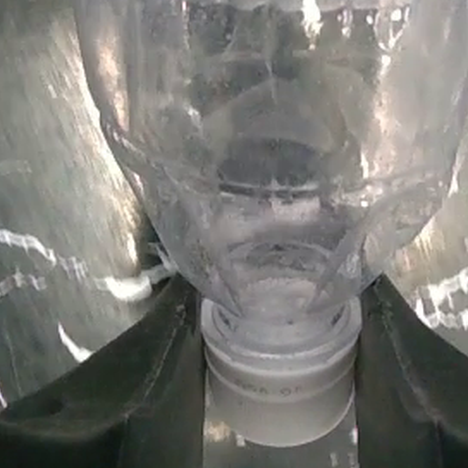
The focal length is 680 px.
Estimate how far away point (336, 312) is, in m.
0.12
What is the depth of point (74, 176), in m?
0.14
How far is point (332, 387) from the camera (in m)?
0.12
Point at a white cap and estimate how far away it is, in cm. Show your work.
Pixel: (283, 389)
Endpoints: (209, 373), (353, 373)
Apparent size = 353 - 209 = 144 px
Physical size ≈ 2.6 cm
Distance from the camera = focal length * physical size / apparent size = 680 * 2.6 / 144 = 12.3 cm
